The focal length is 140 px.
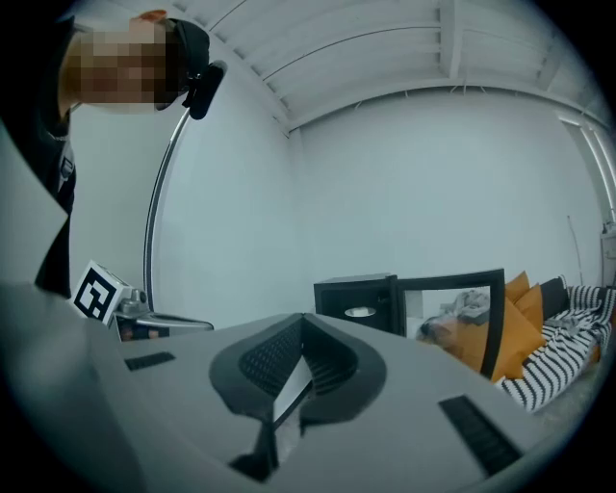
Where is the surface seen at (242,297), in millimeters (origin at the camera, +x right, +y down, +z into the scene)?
(-337, 276, 686)

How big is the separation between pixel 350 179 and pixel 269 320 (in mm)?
1308

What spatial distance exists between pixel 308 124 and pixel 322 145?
0.460m

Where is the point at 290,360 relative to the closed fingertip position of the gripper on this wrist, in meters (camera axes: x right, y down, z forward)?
(-0.005, 0.030, -0.020)

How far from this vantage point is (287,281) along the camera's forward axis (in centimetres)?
104.3

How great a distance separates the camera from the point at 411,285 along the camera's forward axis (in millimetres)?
440

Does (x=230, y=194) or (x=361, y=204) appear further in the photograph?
(x=361, y=204)

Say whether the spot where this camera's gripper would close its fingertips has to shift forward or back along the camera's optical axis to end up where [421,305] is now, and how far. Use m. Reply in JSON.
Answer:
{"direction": "forward", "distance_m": 0.319}

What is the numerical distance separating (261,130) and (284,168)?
1.347 ft

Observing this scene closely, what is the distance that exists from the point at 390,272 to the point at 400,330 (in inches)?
22.83

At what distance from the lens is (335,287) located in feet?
2.127

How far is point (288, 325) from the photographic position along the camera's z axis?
94 millimetres

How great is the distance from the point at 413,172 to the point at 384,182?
10.06 inches

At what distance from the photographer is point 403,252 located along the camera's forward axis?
0.945 m

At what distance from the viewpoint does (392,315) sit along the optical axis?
489 millimetres

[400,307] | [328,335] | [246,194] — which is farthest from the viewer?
[246,194]

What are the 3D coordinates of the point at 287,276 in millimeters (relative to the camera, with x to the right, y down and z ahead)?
(-151, 247, 1054)

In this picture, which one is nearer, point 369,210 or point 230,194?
point 230,194

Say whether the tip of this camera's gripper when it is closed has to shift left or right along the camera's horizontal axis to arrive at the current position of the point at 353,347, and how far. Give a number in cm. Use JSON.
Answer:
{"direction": "right", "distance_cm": 3.0}

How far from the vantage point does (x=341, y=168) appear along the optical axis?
4.039 feet

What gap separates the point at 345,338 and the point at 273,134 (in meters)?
1.693

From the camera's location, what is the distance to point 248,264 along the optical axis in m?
0.773

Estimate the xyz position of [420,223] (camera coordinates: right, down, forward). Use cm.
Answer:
(82.3, -14.4, 90.7)

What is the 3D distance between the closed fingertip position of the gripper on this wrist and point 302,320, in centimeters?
0.7

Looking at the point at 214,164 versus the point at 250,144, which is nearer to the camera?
the point at 214,164

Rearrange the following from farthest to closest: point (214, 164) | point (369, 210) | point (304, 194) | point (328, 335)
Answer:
point (304, 194) → point (369, 210) → point (214, 164) → point (328, 335)

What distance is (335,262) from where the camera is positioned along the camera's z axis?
1.162 metres
